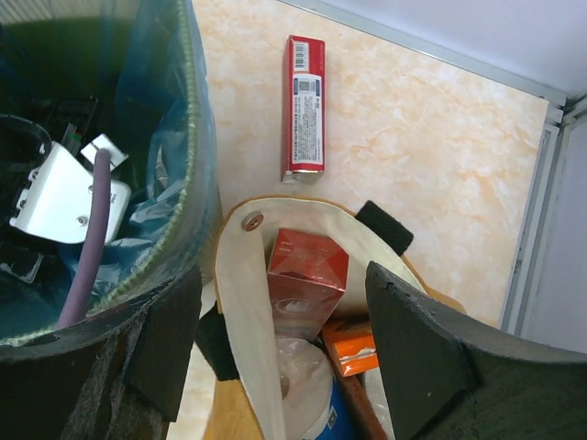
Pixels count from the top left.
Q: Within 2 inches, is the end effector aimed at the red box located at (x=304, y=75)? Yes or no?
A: No.
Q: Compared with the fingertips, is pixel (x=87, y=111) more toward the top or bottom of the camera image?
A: Top.
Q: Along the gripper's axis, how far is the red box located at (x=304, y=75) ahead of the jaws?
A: Roughly 13.6 inches.
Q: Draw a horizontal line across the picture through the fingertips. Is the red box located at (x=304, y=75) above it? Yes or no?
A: Yes.
